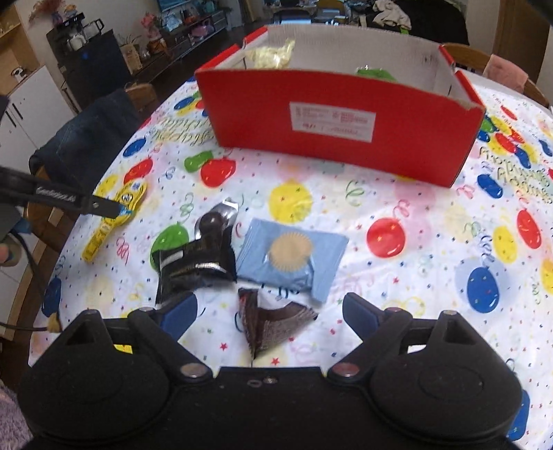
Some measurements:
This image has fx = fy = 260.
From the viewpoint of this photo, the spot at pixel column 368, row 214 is 9 inches away.
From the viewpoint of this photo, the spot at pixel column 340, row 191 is 10 inches away.
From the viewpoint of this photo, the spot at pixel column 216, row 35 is 125 inches away.
